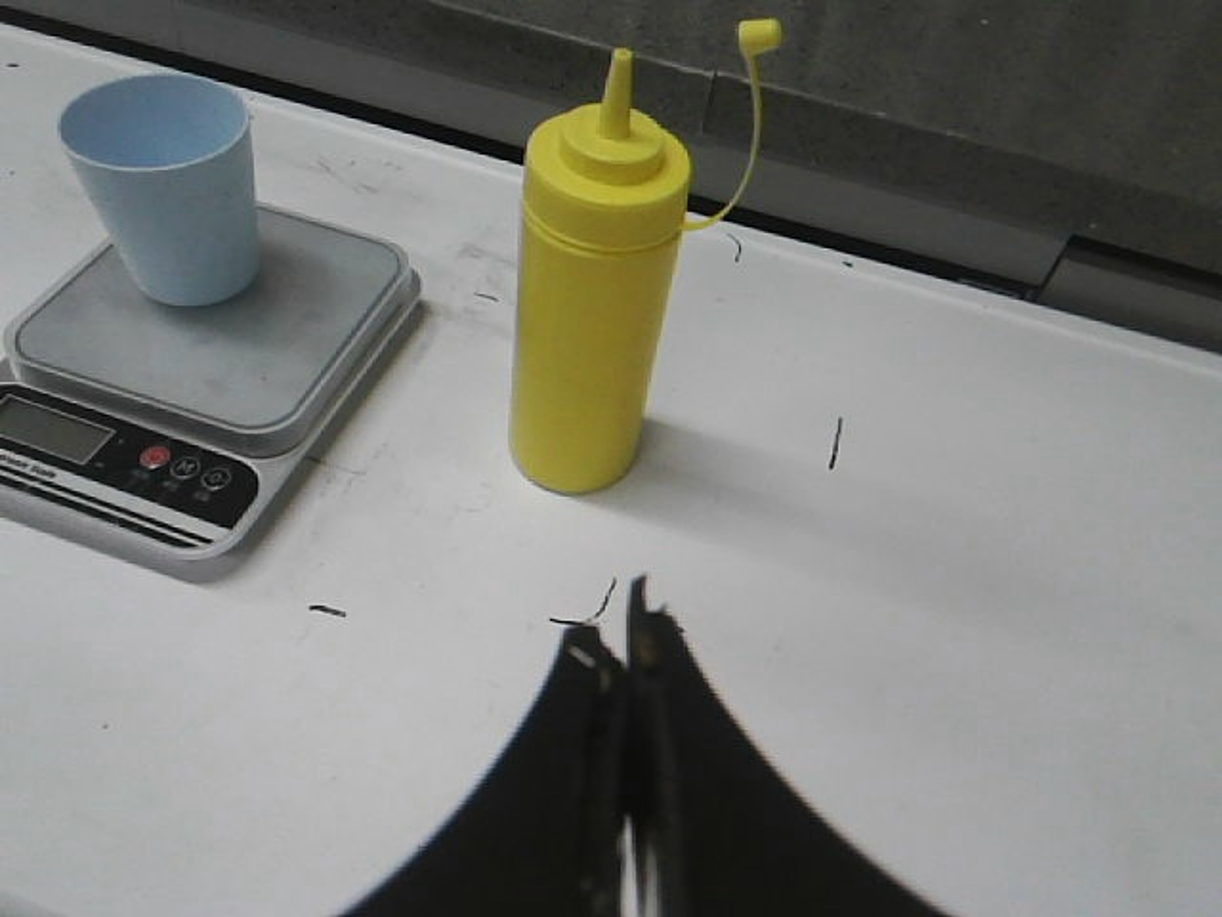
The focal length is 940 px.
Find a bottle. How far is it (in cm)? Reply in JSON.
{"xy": [608, 172], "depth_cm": 32.8}
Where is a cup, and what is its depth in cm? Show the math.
Pixel: (159, 142)
Endpoints: (150, 76), (169, 302)
Apparent size = √((169 − 150)² + (302 − 76)²) = 227 px
Physical size ≈ 9.9 cm
Depth = focal length × physical size ÷ apparent size = 940 × 9.9 ÷ 227 = 41.0 cm
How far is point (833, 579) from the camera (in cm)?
43.6
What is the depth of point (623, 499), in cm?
45.2
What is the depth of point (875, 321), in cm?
56.0
